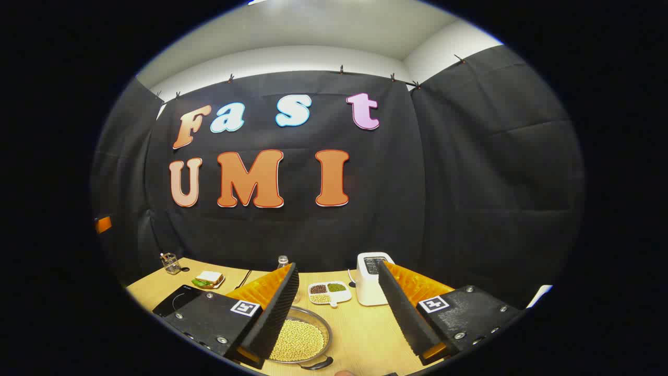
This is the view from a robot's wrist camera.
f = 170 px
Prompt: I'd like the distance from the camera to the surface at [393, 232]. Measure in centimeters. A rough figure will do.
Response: 84

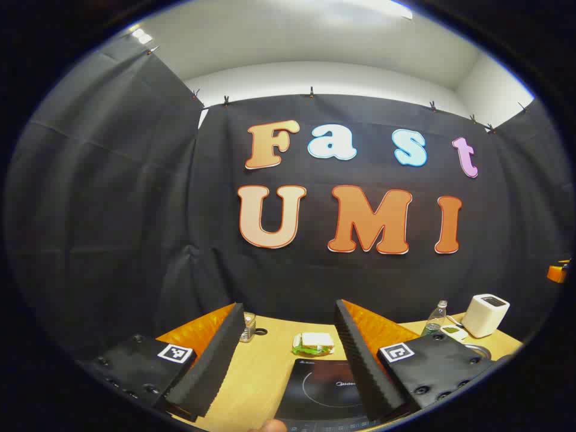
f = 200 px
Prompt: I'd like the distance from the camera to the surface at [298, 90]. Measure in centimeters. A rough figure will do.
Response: 99

